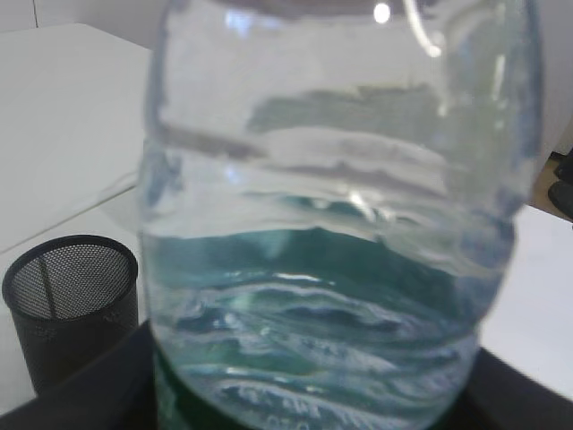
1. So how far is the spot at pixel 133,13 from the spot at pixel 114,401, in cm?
Roughly 136 cm.
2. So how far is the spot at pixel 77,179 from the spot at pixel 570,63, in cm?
Roughly 74 cm.
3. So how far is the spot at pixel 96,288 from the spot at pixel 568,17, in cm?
Roughly 73 cm.
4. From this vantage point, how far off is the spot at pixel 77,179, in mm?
I'd say 560 mm.
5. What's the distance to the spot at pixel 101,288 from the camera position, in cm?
Maybe 36 cm.
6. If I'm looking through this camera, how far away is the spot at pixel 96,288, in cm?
The depth is 36 cm.
